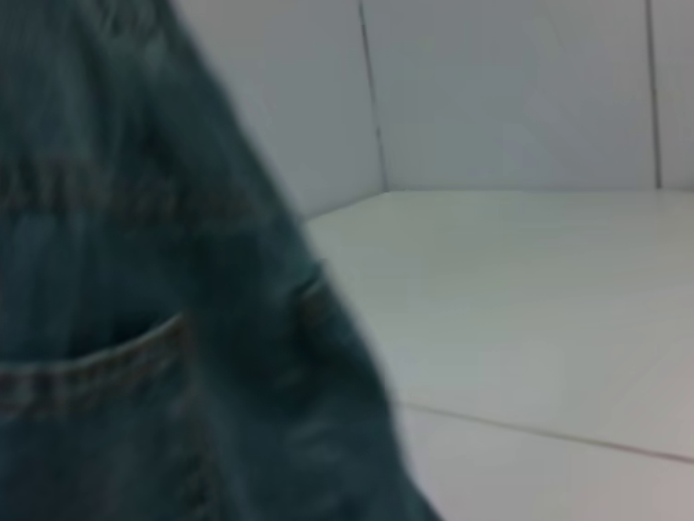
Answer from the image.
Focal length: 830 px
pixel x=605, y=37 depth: 34 inches
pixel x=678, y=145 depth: 34 inches
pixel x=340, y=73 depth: 40 inches
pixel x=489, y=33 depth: 37 inches
